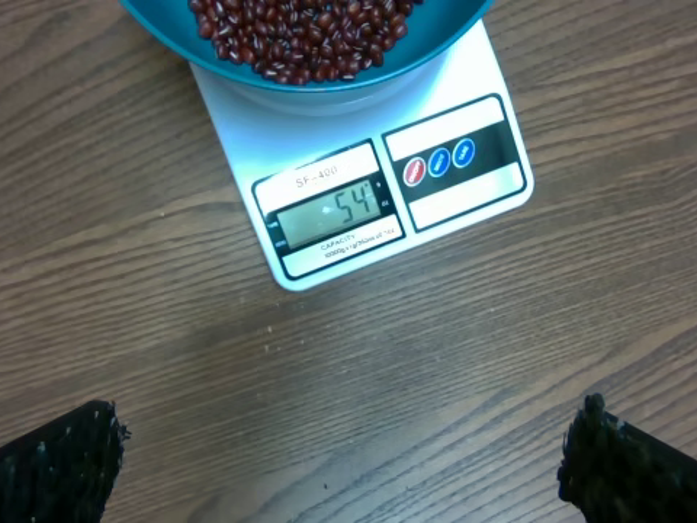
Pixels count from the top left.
**Question:** pixel <82, 488> vs pixel <205, 314>, which is further away
**Answer:** I'd go with pixel <205, 314>.

**Question:** Can you tell how far the scale seen at <466, 196> is from the camera? A rough figure will do.
**Answer:** About 0.26 meters.

**Question:** What depth does the camera see the display seen at <333, 217> at? A rough figure will do.
**Answer:** Somewhere near 0.25 meters.

